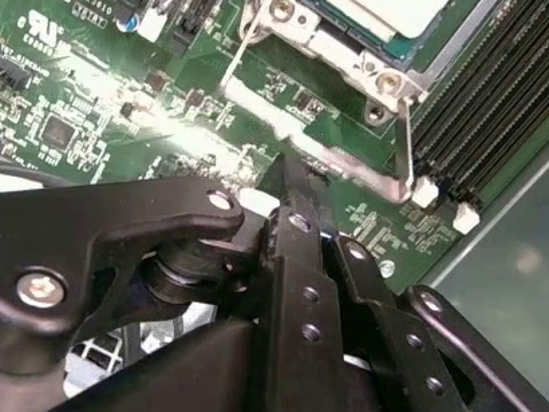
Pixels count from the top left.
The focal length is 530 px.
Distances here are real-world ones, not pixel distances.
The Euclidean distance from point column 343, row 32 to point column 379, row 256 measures 9.7 centimetres.
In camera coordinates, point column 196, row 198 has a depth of 11.2 centimetres.
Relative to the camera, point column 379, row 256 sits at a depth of 23.3 centimetres.
